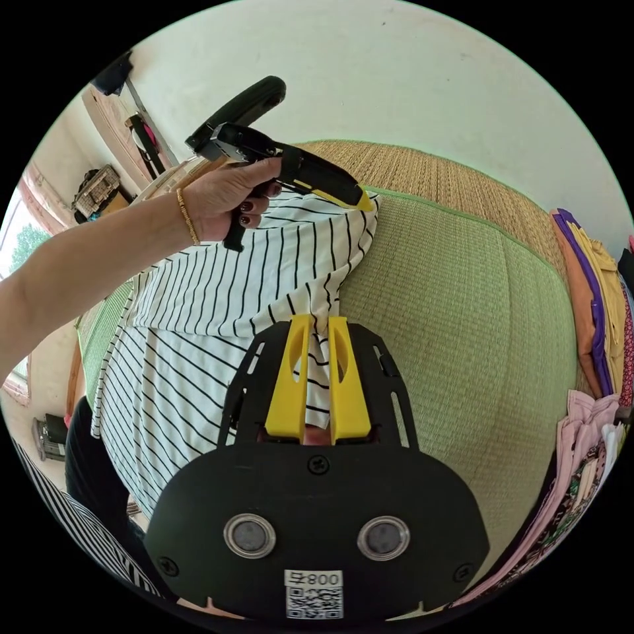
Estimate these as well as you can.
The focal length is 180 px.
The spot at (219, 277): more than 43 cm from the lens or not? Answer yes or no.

No.

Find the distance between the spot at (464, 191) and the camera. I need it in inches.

Approximately 11.8 in.

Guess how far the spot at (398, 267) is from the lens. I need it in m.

Approximately 0.255 m.

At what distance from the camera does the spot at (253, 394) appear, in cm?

Approximately 7.0 cm.

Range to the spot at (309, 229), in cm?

Approximately 29.1 cm.

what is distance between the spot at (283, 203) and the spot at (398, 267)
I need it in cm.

Approximately 26.6 cm.

